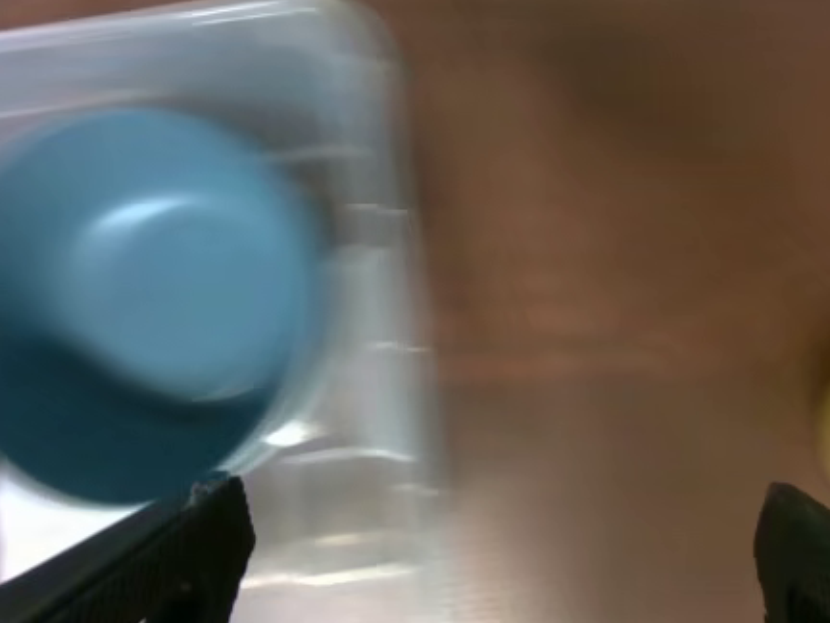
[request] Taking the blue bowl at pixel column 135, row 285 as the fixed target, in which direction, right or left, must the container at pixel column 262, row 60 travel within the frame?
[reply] Left.
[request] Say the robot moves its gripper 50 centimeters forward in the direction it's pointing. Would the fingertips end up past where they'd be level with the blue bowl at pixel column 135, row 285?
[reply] Yes.
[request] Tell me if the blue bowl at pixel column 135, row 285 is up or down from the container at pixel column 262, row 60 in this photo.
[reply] Down.
